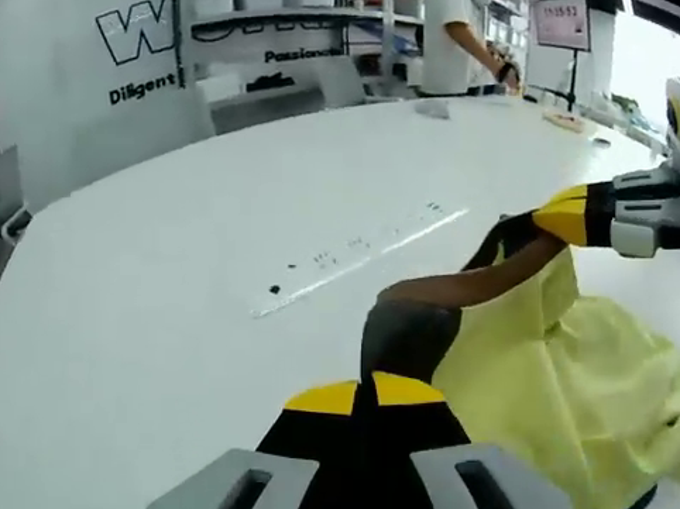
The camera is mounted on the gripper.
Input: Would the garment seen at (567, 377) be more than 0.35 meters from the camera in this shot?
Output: No.
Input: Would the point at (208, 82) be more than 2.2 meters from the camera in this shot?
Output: No.
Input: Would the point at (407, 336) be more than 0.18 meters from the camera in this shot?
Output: No.
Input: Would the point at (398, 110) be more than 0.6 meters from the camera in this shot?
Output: Yes.
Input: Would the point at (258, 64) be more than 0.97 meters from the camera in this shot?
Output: Yes.
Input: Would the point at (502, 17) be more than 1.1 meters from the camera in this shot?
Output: Yes.
